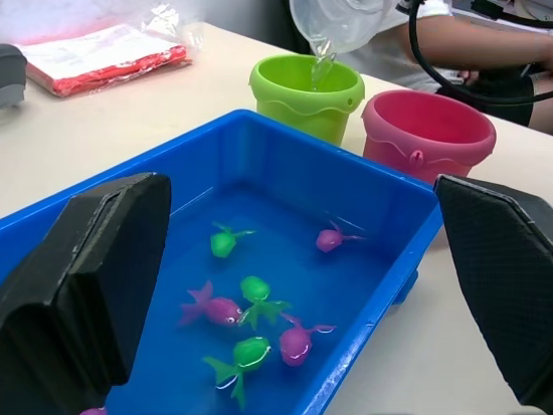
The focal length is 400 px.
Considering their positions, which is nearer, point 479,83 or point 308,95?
point 308,95

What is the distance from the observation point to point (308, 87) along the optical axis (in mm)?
430

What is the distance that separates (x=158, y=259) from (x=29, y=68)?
0.596 m

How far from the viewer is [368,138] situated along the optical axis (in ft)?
1.131

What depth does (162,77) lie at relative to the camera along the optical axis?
0.599 metres

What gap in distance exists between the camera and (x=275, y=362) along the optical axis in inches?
8.98

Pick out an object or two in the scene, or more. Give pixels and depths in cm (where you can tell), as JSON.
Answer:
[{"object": "cup", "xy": [343, 5]}, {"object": "toy fish", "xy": [248, 316], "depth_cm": 25.2}]

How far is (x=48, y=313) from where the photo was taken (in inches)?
2.12

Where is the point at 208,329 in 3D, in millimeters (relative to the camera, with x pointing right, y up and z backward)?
(-42, -75, -244)

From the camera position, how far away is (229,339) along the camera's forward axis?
9.39 inches

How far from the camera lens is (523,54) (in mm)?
829

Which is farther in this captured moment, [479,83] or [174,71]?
[479,83]

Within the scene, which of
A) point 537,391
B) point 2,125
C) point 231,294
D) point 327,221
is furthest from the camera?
point 2,125

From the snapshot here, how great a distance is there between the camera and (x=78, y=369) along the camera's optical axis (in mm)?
61

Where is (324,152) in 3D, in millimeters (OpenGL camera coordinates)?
(37, 44, -313)

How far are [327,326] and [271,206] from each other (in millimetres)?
134

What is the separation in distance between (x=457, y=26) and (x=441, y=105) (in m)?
0.587

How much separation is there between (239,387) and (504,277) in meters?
0.181
